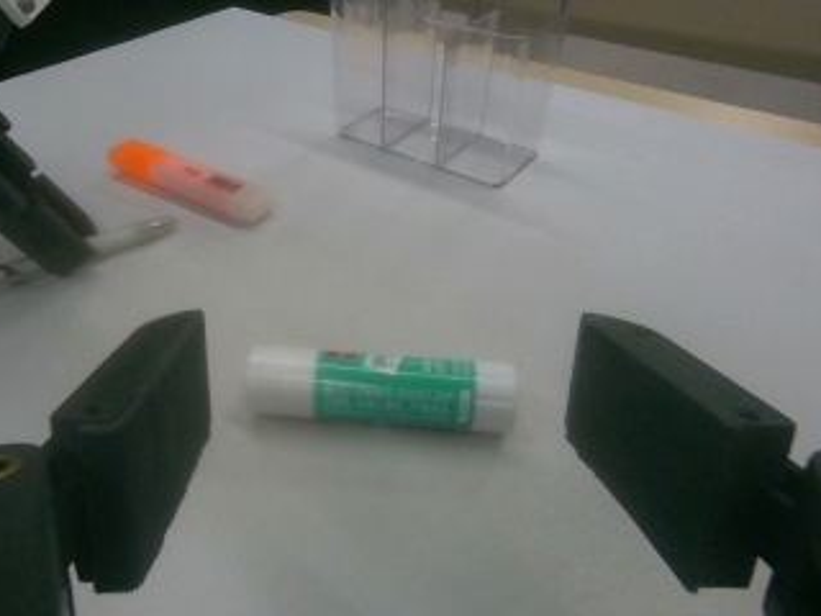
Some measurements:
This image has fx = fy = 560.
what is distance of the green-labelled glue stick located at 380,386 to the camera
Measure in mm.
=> approx. 195 millimeters
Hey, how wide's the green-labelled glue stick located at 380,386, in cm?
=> approx. 2.4 centimeters
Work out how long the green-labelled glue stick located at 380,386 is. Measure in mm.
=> approx. 94 millimeters
